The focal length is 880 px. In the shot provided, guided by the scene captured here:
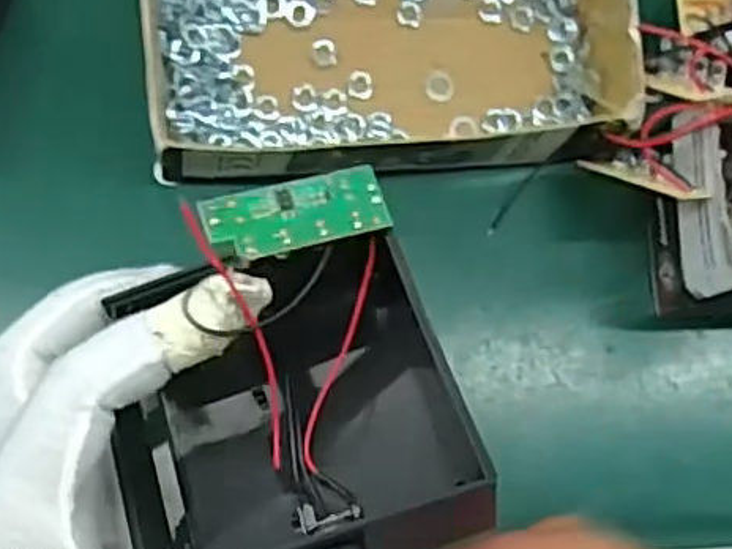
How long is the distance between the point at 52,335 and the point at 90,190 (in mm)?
111

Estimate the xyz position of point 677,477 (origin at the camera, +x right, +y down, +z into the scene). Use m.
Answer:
(0.124, 0.082, 0.358)

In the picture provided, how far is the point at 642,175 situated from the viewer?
13.57 inches

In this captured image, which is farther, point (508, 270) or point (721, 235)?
point (508, 270)

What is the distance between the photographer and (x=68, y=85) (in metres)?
0.349

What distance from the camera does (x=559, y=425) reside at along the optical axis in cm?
35.2

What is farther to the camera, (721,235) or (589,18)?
(589,18)

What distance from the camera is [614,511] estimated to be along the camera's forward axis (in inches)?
13.84

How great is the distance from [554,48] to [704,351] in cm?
13.5

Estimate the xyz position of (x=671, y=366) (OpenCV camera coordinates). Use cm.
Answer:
(12.1, 3.9, 36.4)

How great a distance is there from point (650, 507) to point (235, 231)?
22.4 centimetres

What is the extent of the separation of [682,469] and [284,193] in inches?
8.66

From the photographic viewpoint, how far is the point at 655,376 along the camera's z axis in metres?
0.362

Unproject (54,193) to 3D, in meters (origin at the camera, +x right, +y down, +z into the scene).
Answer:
(-0.120, -0.031, 0.337)

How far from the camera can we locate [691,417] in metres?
0.361

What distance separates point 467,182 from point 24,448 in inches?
8.17

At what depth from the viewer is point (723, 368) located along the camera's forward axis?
369 millimetres

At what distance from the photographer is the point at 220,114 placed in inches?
13.30

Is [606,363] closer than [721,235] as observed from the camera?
No

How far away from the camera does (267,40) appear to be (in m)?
0.355

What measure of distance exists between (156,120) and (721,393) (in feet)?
0.798
